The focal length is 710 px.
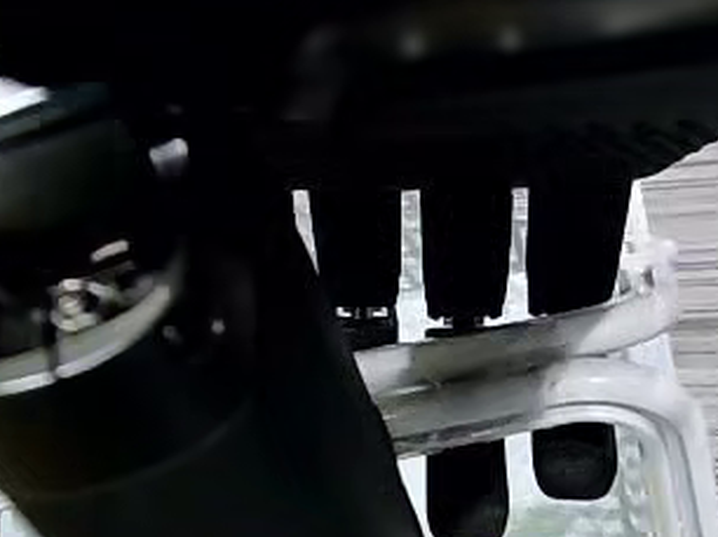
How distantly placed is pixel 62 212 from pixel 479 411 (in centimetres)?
6.2

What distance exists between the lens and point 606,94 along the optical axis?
5.7 cm

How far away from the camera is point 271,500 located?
0.068 m

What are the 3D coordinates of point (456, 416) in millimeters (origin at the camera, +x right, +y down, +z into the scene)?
(14, 22, 101)

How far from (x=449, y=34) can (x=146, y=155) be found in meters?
0.026

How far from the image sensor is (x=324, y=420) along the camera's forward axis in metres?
0.071

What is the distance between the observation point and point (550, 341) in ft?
0.336

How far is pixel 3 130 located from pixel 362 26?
0.030 meters

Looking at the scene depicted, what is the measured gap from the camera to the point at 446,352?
0.102m

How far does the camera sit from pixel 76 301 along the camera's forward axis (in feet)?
0.206

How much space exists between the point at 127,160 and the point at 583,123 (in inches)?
1.47

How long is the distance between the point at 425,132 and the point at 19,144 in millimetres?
33

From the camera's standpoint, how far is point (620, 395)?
3.95 inches

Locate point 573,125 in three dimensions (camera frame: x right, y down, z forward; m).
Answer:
(0.018, -0.012, 0.062)

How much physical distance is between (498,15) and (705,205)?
790 millimetres

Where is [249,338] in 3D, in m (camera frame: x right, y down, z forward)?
(-0.010, 0.006, 0.064)

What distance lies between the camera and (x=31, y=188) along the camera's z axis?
0.207 ft

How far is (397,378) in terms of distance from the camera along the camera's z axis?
0.103m
